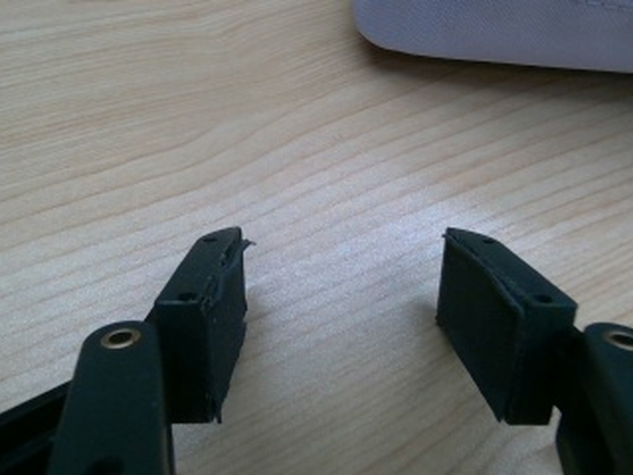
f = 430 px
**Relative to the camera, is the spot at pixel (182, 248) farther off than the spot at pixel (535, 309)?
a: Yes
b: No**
a

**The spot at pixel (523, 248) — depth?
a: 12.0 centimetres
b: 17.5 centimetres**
a

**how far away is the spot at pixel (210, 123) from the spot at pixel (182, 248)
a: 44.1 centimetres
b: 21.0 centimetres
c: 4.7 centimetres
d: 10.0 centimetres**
c

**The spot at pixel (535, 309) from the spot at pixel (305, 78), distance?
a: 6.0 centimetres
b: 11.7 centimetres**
b

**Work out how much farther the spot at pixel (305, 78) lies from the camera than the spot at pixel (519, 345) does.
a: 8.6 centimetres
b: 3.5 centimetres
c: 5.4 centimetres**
a

